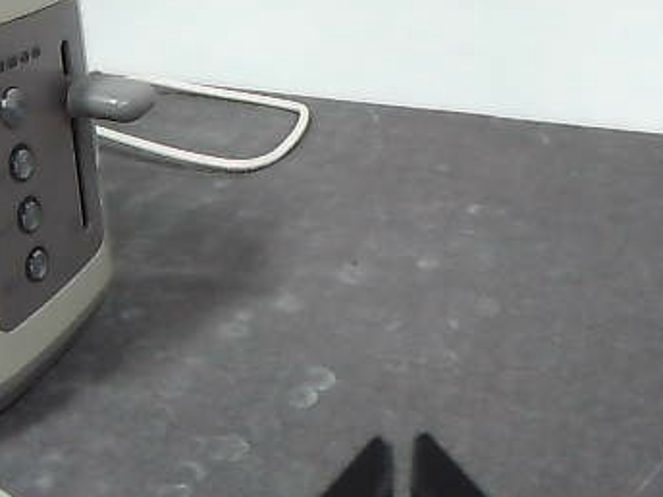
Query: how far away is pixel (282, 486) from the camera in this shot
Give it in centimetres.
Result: 33.0 cm
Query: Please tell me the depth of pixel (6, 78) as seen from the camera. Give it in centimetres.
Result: 31.6 cm
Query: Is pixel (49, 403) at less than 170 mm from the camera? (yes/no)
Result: no
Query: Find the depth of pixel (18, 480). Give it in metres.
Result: 0.333 m
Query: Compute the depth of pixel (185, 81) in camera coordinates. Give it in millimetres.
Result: 800 mm
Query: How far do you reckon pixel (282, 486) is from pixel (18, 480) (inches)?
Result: 3.8 in
